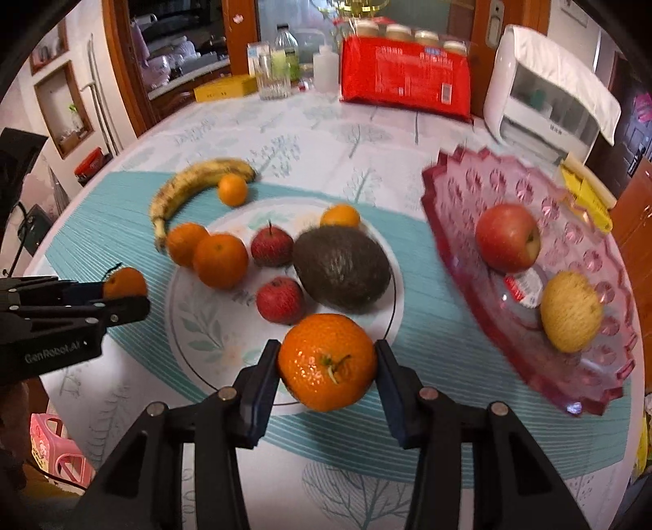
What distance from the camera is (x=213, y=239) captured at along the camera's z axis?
17.6 centimetres

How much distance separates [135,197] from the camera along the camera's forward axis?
27.4 centimetres

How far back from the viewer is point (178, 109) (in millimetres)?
1048

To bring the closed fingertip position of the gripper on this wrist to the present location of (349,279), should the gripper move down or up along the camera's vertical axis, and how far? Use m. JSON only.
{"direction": "up", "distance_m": 0.037}

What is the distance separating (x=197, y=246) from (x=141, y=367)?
0.371 ft

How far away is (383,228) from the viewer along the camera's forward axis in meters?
0.23

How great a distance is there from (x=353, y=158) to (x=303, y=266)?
20.6 centimetres

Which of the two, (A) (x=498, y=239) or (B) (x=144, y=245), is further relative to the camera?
(B) (x=144, y=245)

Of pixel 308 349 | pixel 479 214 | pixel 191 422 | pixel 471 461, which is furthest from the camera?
pixel 479 214

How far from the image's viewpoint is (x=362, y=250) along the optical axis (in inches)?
5.92

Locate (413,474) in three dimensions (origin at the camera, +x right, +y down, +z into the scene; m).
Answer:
(0.057, 0.127, 0.119)

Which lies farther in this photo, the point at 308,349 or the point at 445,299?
the point at 445,299

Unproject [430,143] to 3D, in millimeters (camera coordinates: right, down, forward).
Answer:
(168, -222, 334)

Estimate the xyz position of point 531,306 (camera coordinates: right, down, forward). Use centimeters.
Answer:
(19.5, 2.5, 17.6)

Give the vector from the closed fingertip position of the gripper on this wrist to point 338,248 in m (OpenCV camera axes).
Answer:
(0.006, -0.056, 0.025)

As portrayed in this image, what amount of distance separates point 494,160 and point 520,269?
0.432ft

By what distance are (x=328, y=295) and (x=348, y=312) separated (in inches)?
1.42

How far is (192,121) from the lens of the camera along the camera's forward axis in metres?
0.42

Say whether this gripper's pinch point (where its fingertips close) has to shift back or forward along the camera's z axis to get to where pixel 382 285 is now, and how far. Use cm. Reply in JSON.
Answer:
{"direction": "forward", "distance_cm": 2.1}

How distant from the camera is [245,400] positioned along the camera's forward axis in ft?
0.24

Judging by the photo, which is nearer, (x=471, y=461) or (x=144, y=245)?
(x=471, y=461)

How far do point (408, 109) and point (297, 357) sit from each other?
1.780ft

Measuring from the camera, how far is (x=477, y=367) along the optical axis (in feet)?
0.51

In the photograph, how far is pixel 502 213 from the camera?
0.17 m

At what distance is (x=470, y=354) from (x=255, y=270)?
187 millimetres

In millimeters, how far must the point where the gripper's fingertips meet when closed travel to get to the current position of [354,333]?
33

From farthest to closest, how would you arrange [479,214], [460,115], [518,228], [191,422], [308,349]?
1. [460,115]
2. [479,214]
3. [518,228]
4. [308,349]
5. [191,422]
